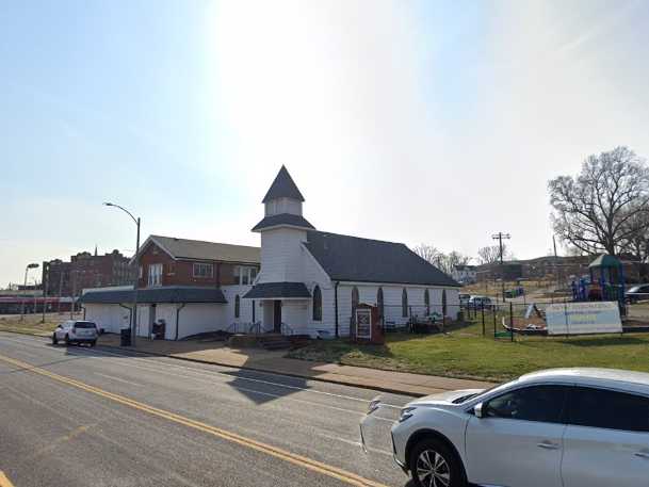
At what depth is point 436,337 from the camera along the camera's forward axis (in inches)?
1174

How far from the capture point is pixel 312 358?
22.7m

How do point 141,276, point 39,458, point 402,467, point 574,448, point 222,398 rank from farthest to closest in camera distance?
point 141,276
point 222,398
point 39,458
point 402,467
point 574,448

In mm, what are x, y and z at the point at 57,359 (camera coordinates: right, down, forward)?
(-13428, 5837, 23106)

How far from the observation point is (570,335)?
25.5m

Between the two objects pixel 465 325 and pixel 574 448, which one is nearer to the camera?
pixel 574 448

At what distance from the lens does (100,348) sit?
3078 centimetres

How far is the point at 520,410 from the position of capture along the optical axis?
5524 mm

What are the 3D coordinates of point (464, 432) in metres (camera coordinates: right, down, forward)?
(1.74, 2.36, 5.74)

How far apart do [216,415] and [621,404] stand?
335 inches

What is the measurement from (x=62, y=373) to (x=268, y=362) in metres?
8.49

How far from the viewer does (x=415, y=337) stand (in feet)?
102

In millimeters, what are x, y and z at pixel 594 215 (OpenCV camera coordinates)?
(37675, -3854, 64275)

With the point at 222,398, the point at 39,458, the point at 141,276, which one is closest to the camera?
the point at 39,458

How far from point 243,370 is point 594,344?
1681cm

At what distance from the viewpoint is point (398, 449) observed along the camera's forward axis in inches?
252

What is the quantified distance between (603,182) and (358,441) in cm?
6753

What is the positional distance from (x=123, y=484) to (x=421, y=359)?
51.7 ft

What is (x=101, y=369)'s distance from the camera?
63.6 feet

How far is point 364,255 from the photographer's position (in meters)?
39.3

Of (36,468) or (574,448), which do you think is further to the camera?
(36,468)

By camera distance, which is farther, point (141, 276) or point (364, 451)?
point (141, 276)

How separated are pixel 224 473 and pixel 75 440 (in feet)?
11.8
